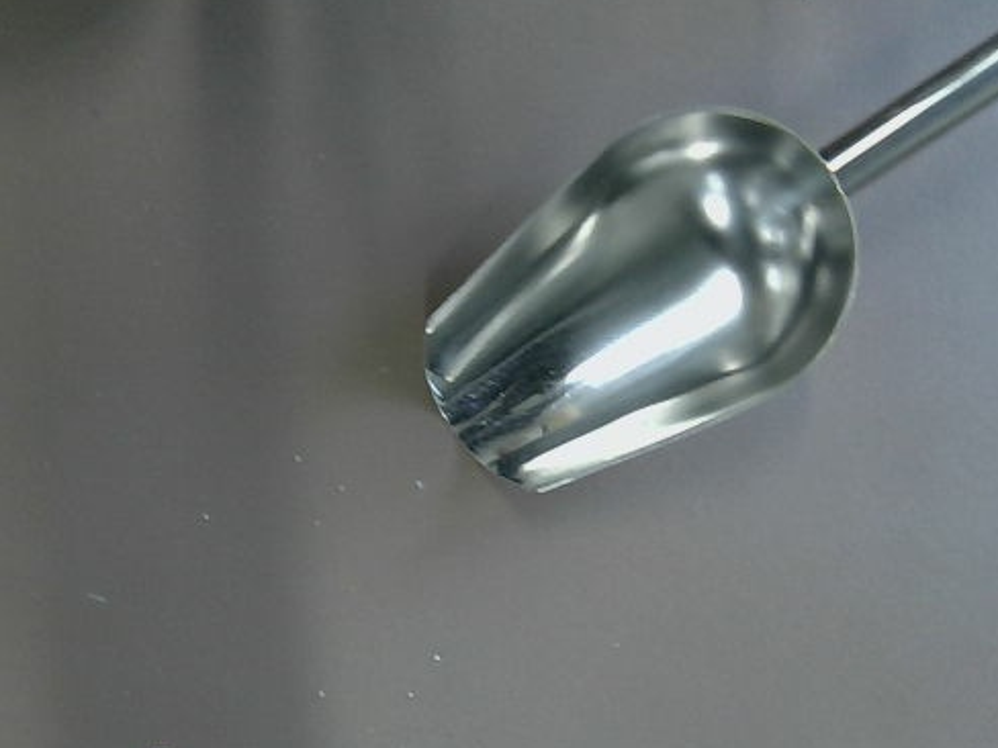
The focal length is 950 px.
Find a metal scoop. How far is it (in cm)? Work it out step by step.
Position in the image: (677, 281)
Endpoints: (683, 114), (845, 303)
Size in the image = sqrt((845 - 683)^2 + (303 - 114)^2) = 249 px
Physical size: about 7.9 cm
Distance = focal length * physical size / size in the image = 950 * 7.9 / 249 = 30.1 cm
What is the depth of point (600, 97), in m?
0.336
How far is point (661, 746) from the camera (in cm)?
34.5
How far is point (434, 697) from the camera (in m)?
0.339
